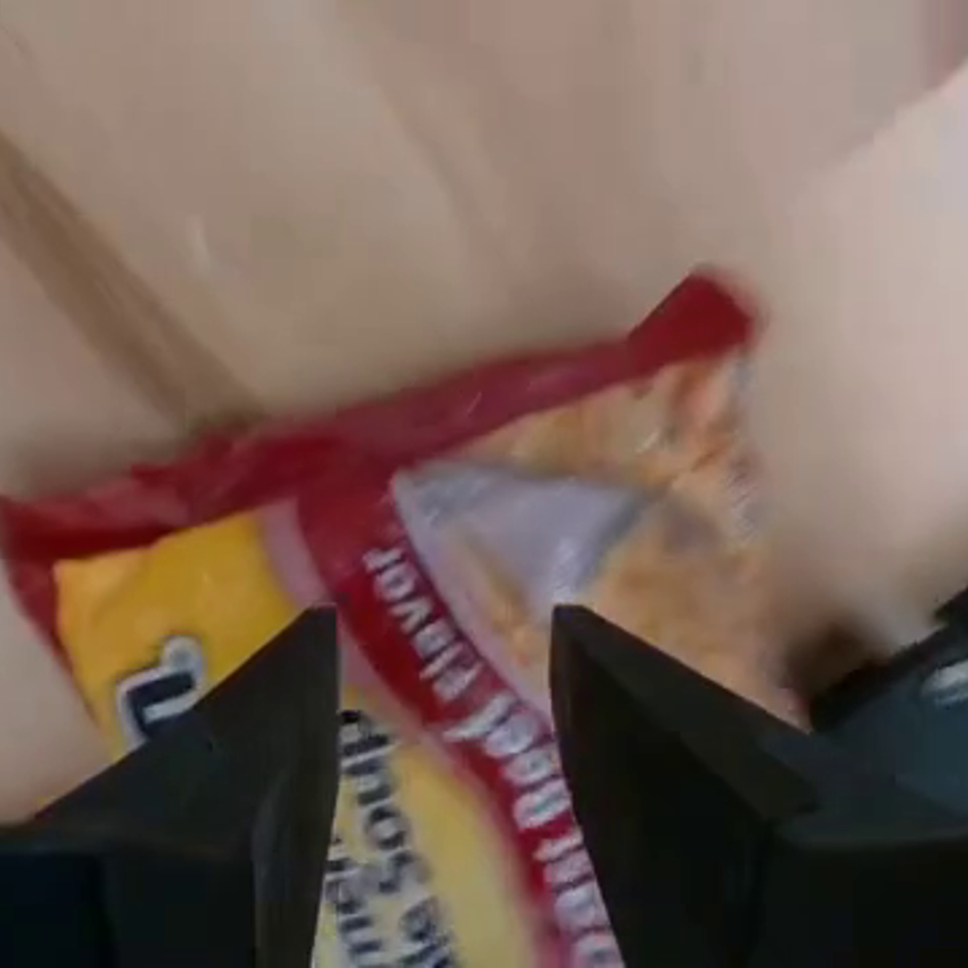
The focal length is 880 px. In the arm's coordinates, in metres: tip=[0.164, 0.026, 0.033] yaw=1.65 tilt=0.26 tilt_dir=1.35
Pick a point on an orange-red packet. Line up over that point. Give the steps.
Orange-red packet: pixel (447, 646)
Going straight down, the gripper lands at: (433, 596)
Error right in the image ≈ 0.002 m
Error up in the image ≈ -0.007 m
Image right, in the arm's axes = (cos(yaw), sin(yaw)) = (cos(1.65), sin(1.65)) = (-0.079, 0.997)
Image up, in the arm's axes = (-sin(yaw), cos(yaw)) = (-0.997, -0.079)
Move = error right · image right + error up · image up = 0.002 · (-0.079, 0.997) + (-0.007) · (-0.997, -0.079) = (0.007, 0.003) m
Target = tip + move = (0.164, 0.026) + (0.007, 0.003) = (0.171, 0.029) m
Length of the move = √(0.007² + 0.003²) = 0.008 m
Already lined up (within 0.02 m)? 0.008 < 0.02, so yes
